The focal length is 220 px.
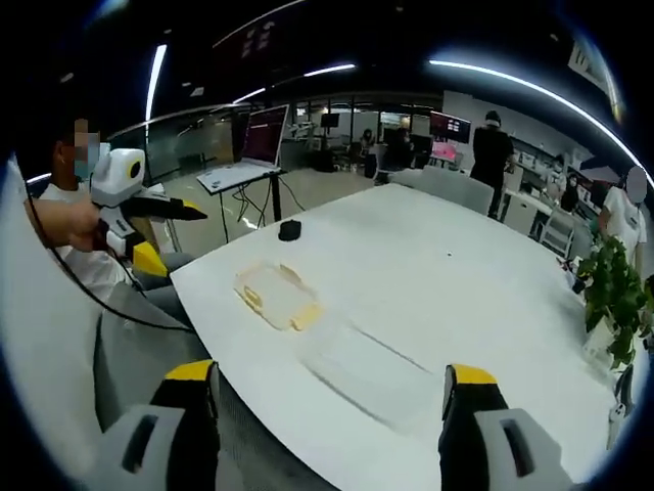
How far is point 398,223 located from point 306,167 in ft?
14.947

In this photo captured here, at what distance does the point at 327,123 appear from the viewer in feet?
13.136

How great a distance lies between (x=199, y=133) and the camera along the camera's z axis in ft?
12.786

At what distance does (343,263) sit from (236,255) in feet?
0.896

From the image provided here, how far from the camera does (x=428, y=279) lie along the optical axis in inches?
17.95

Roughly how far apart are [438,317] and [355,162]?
4.880 meters

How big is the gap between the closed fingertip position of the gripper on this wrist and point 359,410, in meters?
0.179

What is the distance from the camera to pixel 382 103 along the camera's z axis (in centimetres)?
382.2

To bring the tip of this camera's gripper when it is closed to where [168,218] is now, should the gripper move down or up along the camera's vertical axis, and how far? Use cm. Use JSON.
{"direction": "up", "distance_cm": 11.9}

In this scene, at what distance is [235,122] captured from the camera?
14.033ft

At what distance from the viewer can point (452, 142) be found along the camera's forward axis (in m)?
2.237

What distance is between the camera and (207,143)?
4.138 meters

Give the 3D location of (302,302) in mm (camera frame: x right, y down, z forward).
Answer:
(-46, 79, 396)

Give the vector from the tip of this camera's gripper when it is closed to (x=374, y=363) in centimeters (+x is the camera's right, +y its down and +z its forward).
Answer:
(5.9, 10.0, 16.5)

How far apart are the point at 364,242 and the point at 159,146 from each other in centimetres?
560.2

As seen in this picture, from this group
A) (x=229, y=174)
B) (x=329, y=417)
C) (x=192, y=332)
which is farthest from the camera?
(x=229, y=174)

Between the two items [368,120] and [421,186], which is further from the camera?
[368,120]

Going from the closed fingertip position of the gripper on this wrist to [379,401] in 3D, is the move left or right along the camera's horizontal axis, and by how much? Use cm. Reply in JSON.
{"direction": "right", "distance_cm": 5.9}

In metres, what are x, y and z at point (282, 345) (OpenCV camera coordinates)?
(-0.072, 0.135, 0.318)

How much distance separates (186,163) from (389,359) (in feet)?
18.821

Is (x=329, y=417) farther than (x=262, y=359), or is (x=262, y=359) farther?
(x=262, y=359)

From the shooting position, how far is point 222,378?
265 millimetres

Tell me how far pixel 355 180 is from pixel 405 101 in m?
2.347

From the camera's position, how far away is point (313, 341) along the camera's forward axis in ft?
1.070

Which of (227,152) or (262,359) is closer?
(262,359)

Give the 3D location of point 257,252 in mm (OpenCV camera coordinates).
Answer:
(-182, -21, 534)

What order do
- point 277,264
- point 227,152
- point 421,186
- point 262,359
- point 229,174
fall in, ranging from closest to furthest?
1. point 262,359
2. point 277,264
3. point 229,174
4. point 421,186
5. point 227,152
